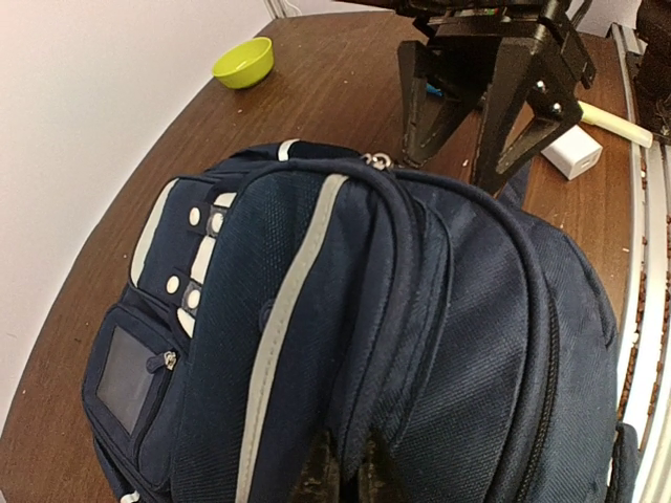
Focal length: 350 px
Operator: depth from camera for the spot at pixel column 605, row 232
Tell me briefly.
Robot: The z-distance from the camera to the spot at pixel column 605, row 232 is 26.7 centimetres.
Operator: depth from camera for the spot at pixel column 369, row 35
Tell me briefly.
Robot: The z-distance from the camera to the spot at pixel column 369, row 35 is 51.9 centimetres.
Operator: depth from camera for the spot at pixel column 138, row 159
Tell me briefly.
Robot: The z-distance from the camera to the spot at pixel column 138, row 159 is 54.8 centimetres.
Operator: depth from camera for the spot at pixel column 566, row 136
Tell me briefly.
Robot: The z-distance from the camera to the spot at pixel column 566, row 136 is 29.2 centimetres.
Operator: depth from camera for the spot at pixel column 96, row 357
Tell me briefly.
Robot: The z-distance from the camera to the spot at pixel column 96, row 357 is 28.4 centimetres.
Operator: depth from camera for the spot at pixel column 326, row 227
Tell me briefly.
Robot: The z-distance from the camera to the spot at pixel column 326, row 227 is 12.8 centimetres.
